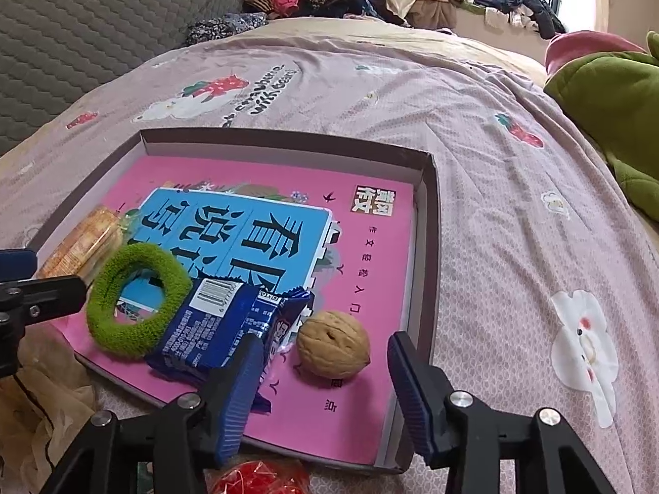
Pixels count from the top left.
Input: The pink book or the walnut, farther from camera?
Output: The pink book.
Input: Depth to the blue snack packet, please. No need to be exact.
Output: 5 inches.
